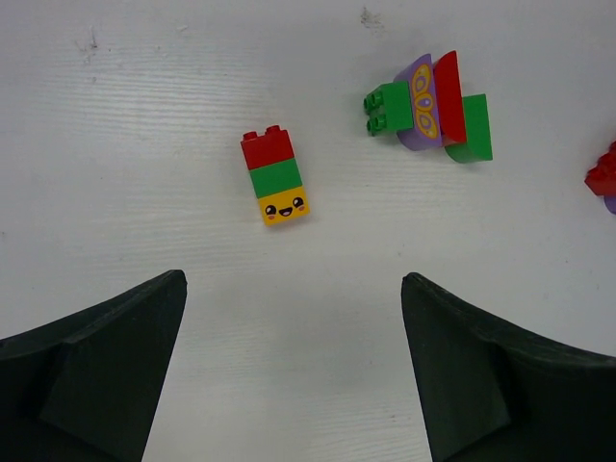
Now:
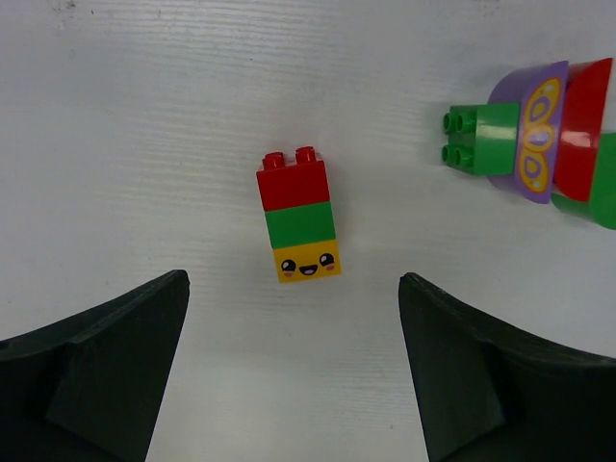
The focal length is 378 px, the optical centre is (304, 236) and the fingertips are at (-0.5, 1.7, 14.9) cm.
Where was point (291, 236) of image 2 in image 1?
[270, 187]
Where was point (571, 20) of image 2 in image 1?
[429, 36]
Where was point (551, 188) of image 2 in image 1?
[440, 134]
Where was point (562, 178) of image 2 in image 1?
[446, 127]
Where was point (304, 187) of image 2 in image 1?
[275, 149]
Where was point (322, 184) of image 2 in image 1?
[288, 146]
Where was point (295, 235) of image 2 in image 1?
[273, 186]
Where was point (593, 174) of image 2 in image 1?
[464, 123]
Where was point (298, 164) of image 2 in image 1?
[269, 134]
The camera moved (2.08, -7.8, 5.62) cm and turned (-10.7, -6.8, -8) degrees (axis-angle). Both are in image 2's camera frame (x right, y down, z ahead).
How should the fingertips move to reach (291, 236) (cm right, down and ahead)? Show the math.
In image 1: (270, 187)
Lens distortion: small
Without the rotation = (270, 187) rotated by (10.7, 6.8, 8) degrees = (327, 112)
Disparity in y = 112 - 236 = -124 px
Pixels from centre = 112 - 236 = -124 px
Depth = (focal length * move down - pixels from centre * move ahead) / disparity = (378 * (-7.8) - (-124) * 5.62) / (-124) = (-2948.4 - (-696.88)) / (-124) = -2251.52 / (-124) = 18.2 cm
Right of the camera = (x - centre x) * depth / focal length = (291 - 304) * 18.2 / 378 = -0.6 cm
Down from the camera = (y - centre y) * depth / focal length = (236 - 236) * 18.2 / 378 = 0.0 cm
From the fingertips = (right, down, depth) - fingertips = (-0.6, 0.0, 18.2) - (-0.5, 1.7, 14.9) = (-0.1, -1.7, 3.3) cm
Between the fingers? no
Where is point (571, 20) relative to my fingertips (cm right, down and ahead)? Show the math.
In image 1: (429, 36)
Lens distortion: small
Without the rotation = (429, 36) rotated by (10.7, 6.8, 8) degrees = (539, -53)
Disparity in y = -53 - 20 = -73 px
Pixels from centre = -53 - 236 = -289 px
Depth = (focal length * move down - pixels from centre * move ahead) / disparity = (378 * (-7.8) - (-289) * 5.62) / (-73) = (-2948.4 - (-1624.18)) / (-73) = -1324.22 / (-73) = 18.1 cm
Right of the camera: about 13.0 cm
Down from the camera: about -10.5 cm
From the fingertips = (right, down, depth) - fingertips = (13.0, -10.5, 18.1) - (-0.5, 1.7, 14.9) = (13.5, -12.2, 3.2) cm
Between the fingers? no
